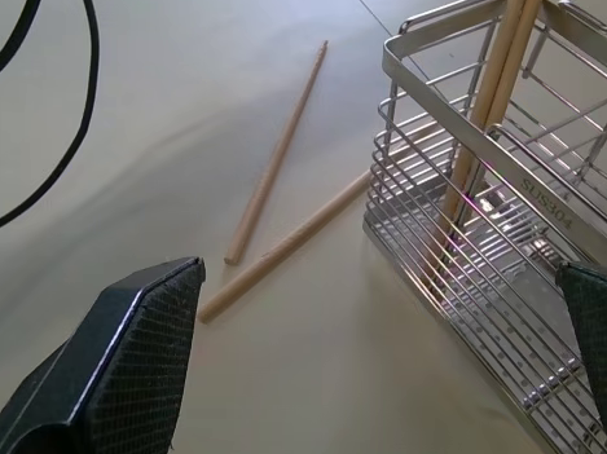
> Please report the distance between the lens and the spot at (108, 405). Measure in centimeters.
6.1 centimeters.
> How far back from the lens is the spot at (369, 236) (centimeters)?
33.4 centimeters.
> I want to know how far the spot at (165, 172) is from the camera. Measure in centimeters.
35.9 centimeters.
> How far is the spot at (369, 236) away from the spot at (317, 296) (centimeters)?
5.8 centimeters.
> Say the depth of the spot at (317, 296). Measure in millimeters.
305 millimeters.
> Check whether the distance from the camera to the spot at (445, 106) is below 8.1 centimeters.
No.
